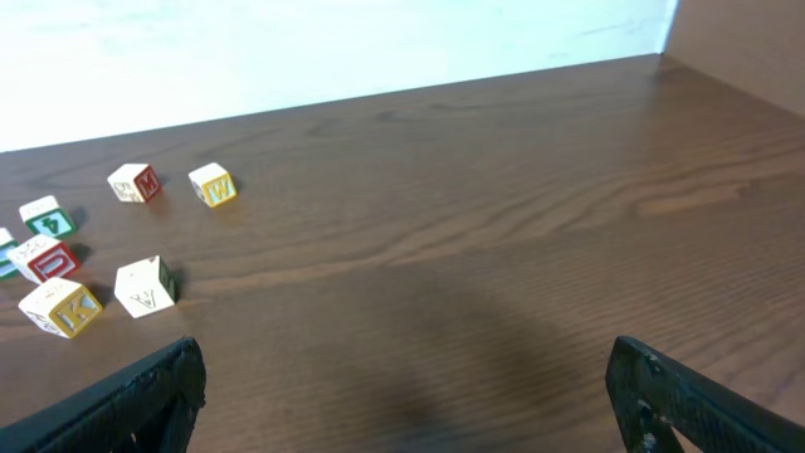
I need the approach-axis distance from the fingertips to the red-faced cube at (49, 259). 22.1 cm.
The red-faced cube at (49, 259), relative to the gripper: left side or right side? Left.
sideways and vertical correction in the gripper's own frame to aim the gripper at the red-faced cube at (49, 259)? Left: 29.3 cm / down: 9.5 cm.
